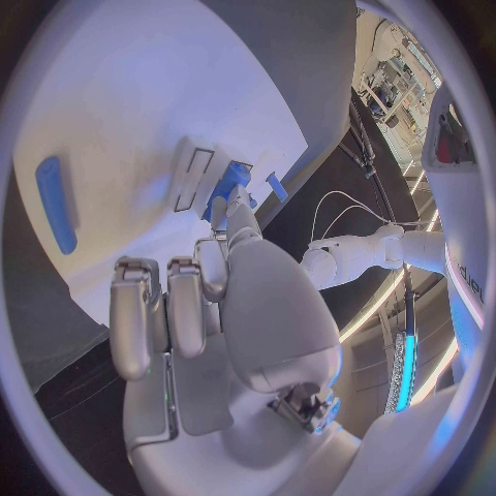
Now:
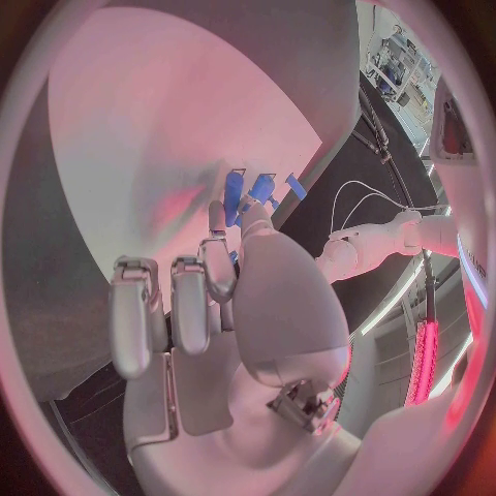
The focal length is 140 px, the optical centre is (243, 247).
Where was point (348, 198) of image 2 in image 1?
[330, 209]
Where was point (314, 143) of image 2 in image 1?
[300, 145]
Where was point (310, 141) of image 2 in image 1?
[296, 142]
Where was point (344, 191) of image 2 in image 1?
[327, 201]
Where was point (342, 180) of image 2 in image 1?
[325, 189]
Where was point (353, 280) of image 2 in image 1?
[331, 290]
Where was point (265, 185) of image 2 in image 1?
[239, 176]
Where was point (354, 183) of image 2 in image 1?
[338, 193]
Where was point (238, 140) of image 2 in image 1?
[207, 116]
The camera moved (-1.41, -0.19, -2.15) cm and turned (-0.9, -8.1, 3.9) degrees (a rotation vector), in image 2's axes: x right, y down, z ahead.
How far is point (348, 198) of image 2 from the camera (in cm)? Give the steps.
Match in image 1: (330, 209)
Lens distortion: too large to triangulate
Depth ≈ 58.7 cm
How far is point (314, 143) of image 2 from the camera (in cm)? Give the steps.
Match in image 1: (300, 145)
Lens distortion: too large to triangulate
Depth ≈ 23.0 cm
